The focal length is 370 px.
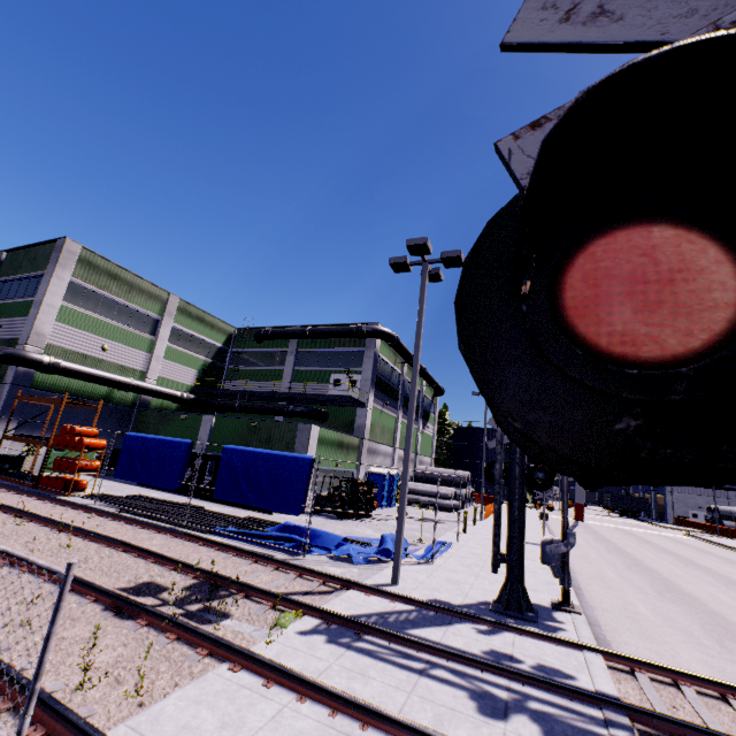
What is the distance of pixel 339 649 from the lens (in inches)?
242

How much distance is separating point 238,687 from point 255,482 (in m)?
8.59

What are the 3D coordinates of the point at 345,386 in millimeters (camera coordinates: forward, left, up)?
(31547, 1922, -1627)

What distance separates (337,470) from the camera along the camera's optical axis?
26188mm

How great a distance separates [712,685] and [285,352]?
32.8 meters

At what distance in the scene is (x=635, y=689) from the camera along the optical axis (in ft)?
21.0

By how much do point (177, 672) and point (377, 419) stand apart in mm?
27821

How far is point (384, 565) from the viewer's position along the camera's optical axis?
1229cm

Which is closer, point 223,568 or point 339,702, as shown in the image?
point 339,702

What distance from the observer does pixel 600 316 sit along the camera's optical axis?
75cm

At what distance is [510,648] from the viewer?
700 centimetres

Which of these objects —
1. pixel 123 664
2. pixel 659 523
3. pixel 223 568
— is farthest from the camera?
pixel 659 523

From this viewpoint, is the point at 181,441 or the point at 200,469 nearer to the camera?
the point at 181,441

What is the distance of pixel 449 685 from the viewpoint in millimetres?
5480

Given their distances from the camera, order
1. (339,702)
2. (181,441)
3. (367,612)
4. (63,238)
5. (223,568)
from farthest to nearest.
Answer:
1. (63,238)
2. (181,441)
3. (223,568)
4. (367,612)
5. (339,702)

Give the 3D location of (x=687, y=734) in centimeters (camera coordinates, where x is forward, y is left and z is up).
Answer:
(507, -439, -504)

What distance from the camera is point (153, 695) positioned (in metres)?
4.53

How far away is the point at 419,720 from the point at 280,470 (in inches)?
356

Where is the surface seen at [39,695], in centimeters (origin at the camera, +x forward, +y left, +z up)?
(396, 354, -352)

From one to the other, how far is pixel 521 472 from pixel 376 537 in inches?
373

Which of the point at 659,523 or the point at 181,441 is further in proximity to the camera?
the point at 659,523

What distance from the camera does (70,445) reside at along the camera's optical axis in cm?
1778

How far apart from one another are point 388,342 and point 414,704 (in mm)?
27279
